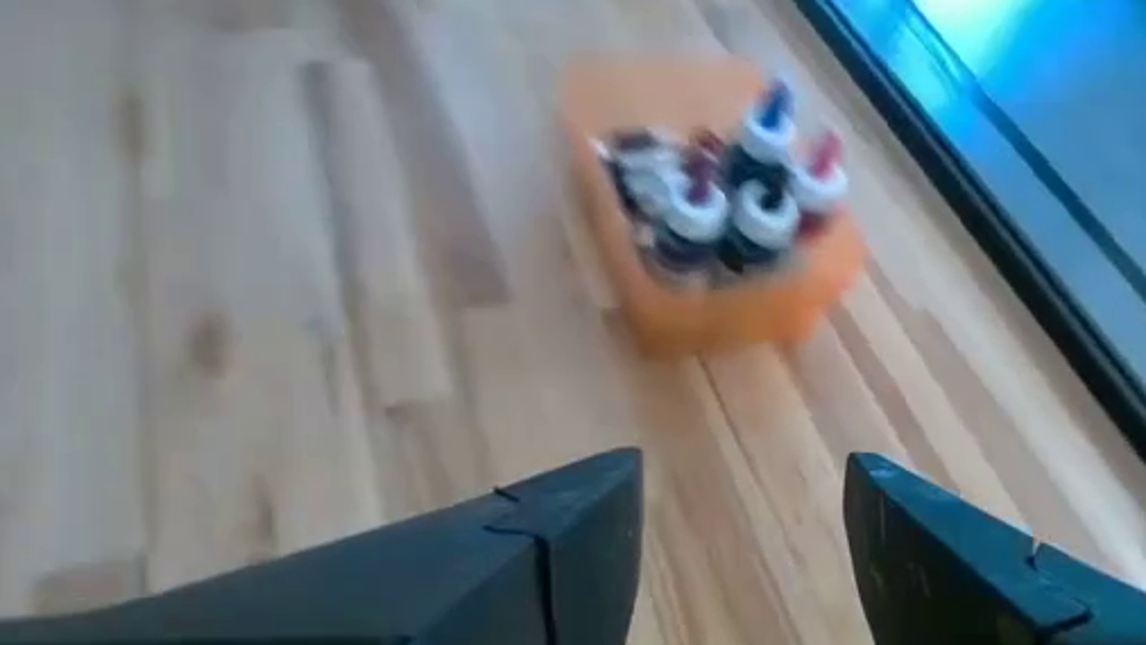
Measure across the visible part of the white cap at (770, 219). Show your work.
Physical size ≈ 3.2 cm
Edge pixels: (736, 202), (795, 231)
Size in the image = √((795 − 736)² + (231 − 202)²) = 66 px
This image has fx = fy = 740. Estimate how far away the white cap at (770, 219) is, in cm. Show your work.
Depth = focal length × physical size / size in the image = 740 × 3.2 / 66 = 35.9 cm
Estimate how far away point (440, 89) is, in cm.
50.2
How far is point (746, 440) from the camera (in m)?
0.390
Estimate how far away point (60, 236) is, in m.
0.383
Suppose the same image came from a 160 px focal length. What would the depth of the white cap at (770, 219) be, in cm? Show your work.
Depth = focal length × physical size / size in the image = 160 × 3.2 / 66 = 7.8 cm
